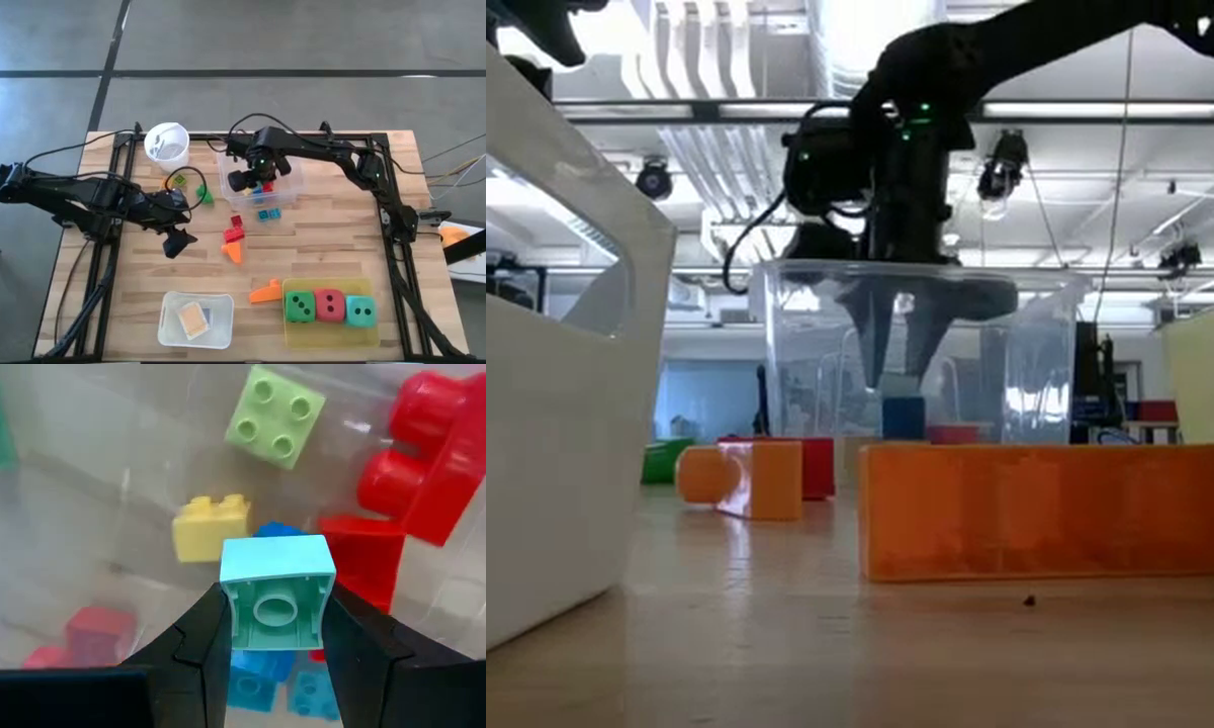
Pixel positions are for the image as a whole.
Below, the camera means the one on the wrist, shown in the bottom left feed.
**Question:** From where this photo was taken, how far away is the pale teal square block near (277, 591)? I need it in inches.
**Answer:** approx. 3.7 inches

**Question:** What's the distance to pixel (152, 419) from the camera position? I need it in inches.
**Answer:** approx. 6.3 inches

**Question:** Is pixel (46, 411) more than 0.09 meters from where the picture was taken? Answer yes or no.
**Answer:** yes

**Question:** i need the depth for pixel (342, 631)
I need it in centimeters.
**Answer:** approx. 8.1 centimeters

